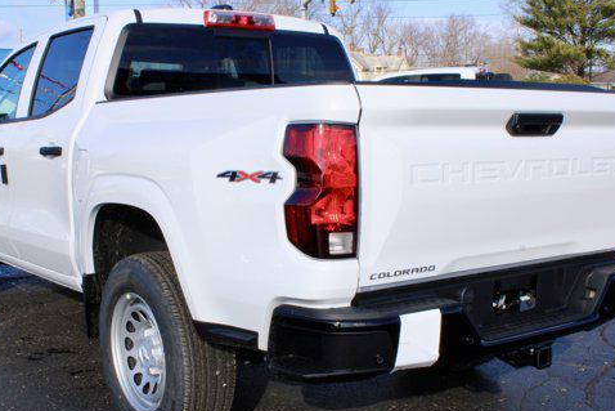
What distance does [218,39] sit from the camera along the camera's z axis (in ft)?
14.7

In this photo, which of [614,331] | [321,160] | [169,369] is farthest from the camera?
[614,331]

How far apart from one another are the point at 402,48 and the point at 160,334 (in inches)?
2899

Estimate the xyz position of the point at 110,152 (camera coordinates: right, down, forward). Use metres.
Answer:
(-0.93, -0.25, 3.50)

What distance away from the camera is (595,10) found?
50.8 meters

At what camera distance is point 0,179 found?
4.67 m

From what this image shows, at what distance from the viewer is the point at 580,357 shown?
15.4 feet

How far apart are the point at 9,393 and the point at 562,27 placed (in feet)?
173

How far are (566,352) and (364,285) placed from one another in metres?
2.60

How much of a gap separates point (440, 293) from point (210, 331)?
918mm

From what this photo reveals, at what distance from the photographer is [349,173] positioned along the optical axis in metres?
2.62

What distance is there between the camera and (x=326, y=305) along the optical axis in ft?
8.66

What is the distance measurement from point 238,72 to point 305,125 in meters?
2.05

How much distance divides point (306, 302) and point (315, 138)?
22.5 inches

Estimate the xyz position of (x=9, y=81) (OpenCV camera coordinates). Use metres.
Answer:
(-2.00, -0.83, 4.98)

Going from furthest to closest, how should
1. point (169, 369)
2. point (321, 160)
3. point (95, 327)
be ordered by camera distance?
1. point (95, 327)
2. point (169, 369)
3. point (321, 160)

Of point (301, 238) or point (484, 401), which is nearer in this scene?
point (301, 238)

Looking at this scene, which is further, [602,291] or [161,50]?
[161,50]

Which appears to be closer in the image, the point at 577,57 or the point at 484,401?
the point at 484,401

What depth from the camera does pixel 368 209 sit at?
268cm

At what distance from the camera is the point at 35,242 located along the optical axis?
14.3 feet

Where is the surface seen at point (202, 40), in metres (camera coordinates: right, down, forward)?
(-0.62, -0.97, 4.43)

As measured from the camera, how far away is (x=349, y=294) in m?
2.67
